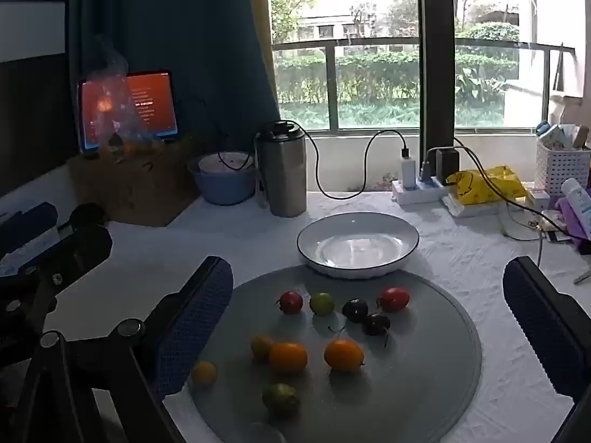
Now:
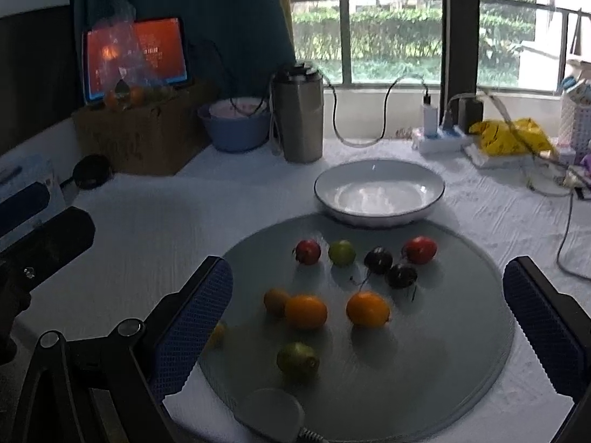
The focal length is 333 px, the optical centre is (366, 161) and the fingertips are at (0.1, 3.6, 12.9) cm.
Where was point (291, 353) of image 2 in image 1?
[275, 392]
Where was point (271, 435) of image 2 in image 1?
out of view
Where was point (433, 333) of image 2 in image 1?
[405, 374]
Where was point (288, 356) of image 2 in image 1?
[272, 395]
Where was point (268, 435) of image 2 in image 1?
out of view
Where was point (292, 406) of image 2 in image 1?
[276, 437]
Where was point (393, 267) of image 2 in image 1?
[369, 315]
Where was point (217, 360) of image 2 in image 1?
[208, 398]
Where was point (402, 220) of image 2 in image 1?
[378, 272]
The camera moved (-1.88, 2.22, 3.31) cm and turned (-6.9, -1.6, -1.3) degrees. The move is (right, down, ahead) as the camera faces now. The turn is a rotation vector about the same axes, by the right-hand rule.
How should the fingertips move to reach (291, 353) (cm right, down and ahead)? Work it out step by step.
In image 1: (275, 392)
Lens distortion: too large to triangulate
Depth by eye ≈ 21.3 cm
Right of the camera ≈ -5.6 cm
Down from the camera ≈ 14.3 cm
Offset = (right, down, depth) - fingertips = (-5.6, 14.3, 21.3) - (0.1, 3.6, 12.9) = (-5.7, 10.7, 8.4) cm
Between the fingers? no
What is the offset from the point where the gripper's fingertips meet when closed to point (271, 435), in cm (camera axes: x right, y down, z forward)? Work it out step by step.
In image 1: out of view, so can't triangulate
Depth by eye ≈ 16.4 cm
Right of the camera ≈ -6.5 cm
Down from the camera ≈ 18.9 cm
Offset = (right, down, depth) - fingertips = (-6.5, 18.9, 16.4) - (0.1, 3.6, 12.9) = (-6.6, 15.3, 3.5) cm
Between the fingers? no
